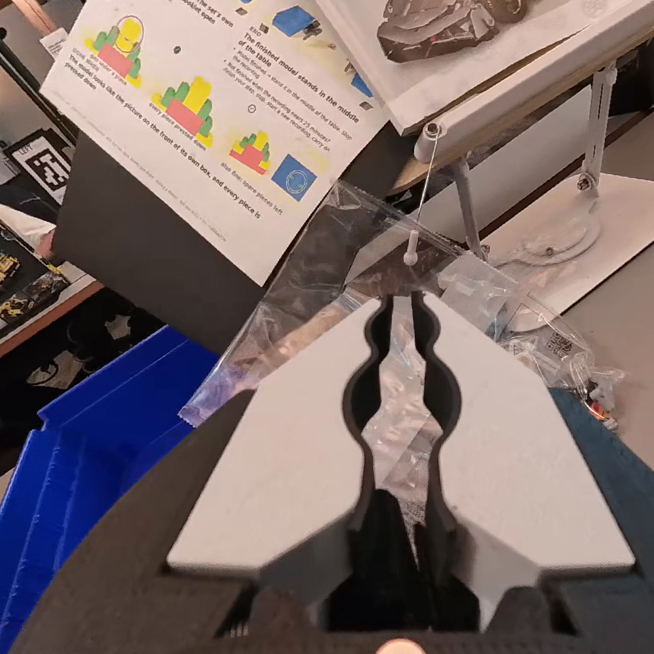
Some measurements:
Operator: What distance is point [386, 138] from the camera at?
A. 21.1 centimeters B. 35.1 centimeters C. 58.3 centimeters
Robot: B
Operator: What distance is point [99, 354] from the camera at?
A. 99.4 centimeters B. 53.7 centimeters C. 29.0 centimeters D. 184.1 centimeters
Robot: D
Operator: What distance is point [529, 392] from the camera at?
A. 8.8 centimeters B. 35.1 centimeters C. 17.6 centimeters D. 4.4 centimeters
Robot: A
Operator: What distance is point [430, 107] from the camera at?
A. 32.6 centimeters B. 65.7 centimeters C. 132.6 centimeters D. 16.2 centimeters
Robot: A
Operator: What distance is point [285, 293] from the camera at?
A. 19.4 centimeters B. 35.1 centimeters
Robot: B
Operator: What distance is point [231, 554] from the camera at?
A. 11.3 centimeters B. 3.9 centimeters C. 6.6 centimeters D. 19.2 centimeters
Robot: C
